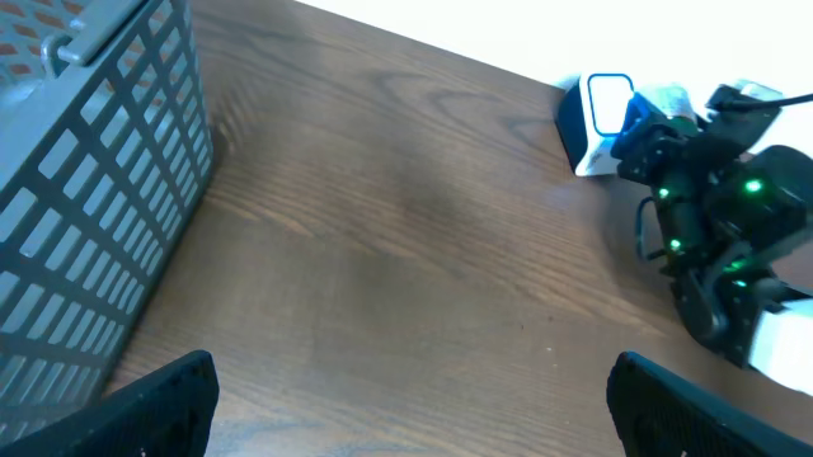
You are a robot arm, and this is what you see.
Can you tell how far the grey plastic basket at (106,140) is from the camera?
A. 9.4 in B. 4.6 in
A.
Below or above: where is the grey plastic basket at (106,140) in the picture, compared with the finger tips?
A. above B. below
A.
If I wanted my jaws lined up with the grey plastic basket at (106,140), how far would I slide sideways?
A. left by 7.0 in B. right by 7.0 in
A.
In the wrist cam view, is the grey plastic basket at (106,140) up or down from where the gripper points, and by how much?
up by 0.5 in
